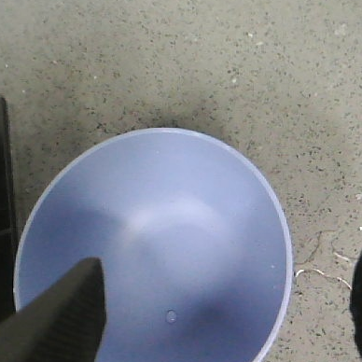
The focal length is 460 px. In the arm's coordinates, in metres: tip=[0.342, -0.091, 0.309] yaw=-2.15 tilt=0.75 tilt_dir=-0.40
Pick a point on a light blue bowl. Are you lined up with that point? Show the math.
Light blue bowl: pixel (155, 257)
Where the gripper would land if it went straight down: (276, 314)
Gap right in the picture ≈ -0.084 m
Gap up in the picture ≈ 0.043 m
Picture right, in the arm's axes = (cos(yaw), sin(yaw)) = (cos(-2.15), sin(-2.15)) = (-0.547, -0.837)
Picture up, in the arm's axes = (-sin(yaw), cos(yaw)) = (0.837, -0.547)
Move = gap right × picture right + gap up × picture up = -0.084 × (-0.547, -0.837) + 0.043 × (0.837, -0.547) = (0.082, 0.047) m
Goal = tip + move = (0.342, -0.091) + (0.082, 0.047) = (0.424, -0.044) m
Length of the move = √(0.082² + 0.047²) = 0.095 m
Lined up (within 0.02 m)? 0.095 ≥ 0.02, so no
